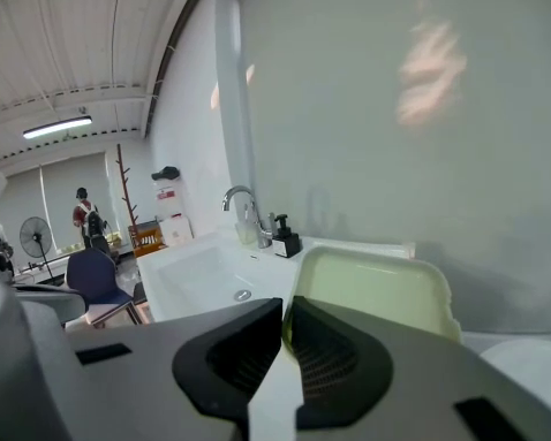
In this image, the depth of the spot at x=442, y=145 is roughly 33.4 cm.
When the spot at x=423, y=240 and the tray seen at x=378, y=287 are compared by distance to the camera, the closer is the tray seen at x=378, y=287.
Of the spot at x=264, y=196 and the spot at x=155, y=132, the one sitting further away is the spot at x=155, y=132.
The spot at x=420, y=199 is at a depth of 42.0 cm.
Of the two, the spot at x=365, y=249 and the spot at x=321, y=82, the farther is the spot at x=321, y=82.
